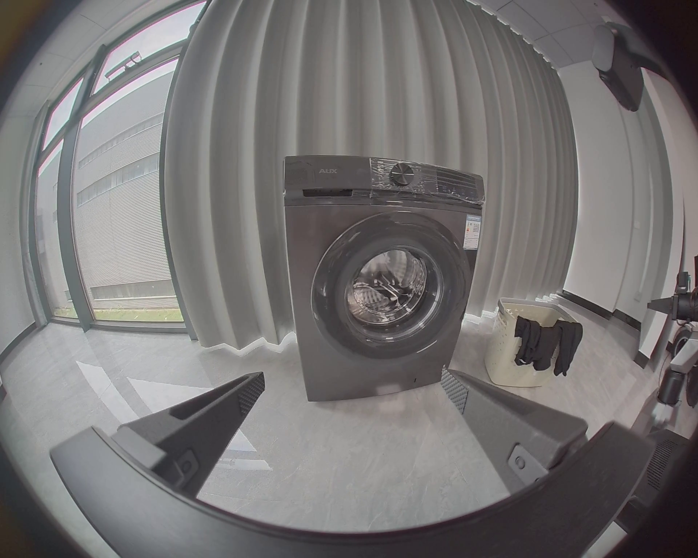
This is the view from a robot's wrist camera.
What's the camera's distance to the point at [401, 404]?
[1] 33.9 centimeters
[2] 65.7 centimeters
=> 2
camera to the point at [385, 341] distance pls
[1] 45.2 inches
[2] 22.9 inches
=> 2
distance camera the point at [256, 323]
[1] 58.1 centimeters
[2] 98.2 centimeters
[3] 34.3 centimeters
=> 2
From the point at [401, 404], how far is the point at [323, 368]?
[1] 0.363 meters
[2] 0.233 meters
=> 1
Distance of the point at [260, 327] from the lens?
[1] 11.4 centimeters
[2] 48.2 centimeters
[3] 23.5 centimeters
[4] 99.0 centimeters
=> 4
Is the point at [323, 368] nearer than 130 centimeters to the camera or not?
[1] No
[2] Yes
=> 2
